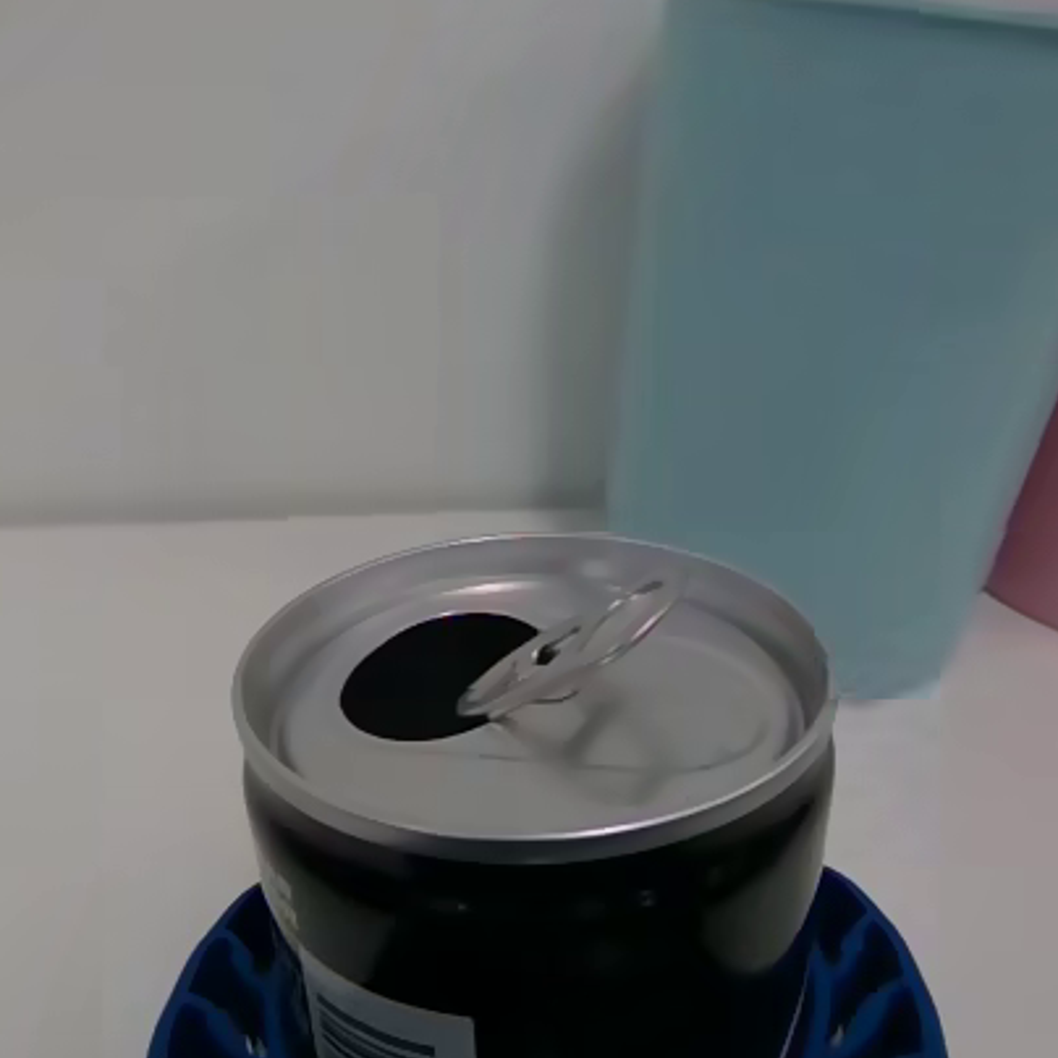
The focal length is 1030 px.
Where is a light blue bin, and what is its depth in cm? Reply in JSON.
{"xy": [857, 297], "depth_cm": 29.3}
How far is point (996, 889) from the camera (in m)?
0.30
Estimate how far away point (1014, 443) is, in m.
0.33
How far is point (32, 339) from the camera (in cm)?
39.0
